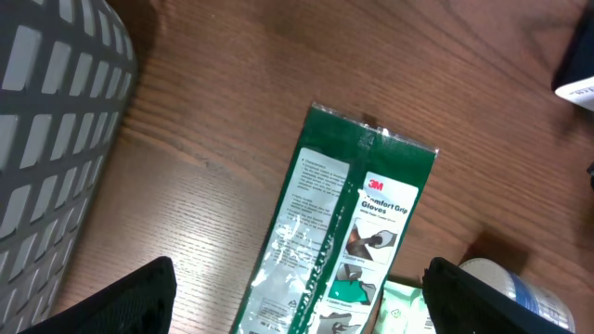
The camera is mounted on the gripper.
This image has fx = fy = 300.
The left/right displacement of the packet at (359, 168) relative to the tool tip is 0.060m right.
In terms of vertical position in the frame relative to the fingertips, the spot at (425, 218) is further up.
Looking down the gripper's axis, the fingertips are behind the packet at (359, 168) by 0.197m.
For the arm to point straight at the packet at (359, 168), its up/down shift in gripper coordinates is 0.060m down.
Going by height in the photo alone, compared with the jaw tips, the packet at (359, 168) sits higher.
